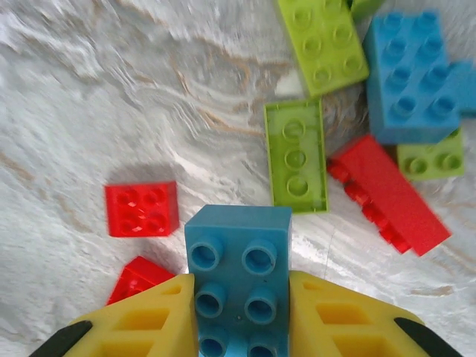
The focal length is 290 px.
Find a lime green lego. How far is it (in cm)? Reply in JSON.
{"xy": [293, 123], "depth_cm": 16.4}
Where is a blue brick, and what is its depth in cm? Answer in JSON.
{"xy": [236, 245], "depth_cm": 8.5}
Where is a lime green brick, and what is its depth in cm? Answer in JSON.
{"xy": [440, 160], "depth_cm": 14.7}
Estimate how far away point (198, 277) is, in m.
0.090
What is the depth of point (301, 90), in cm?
17.2
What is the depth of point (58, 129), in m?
0.192
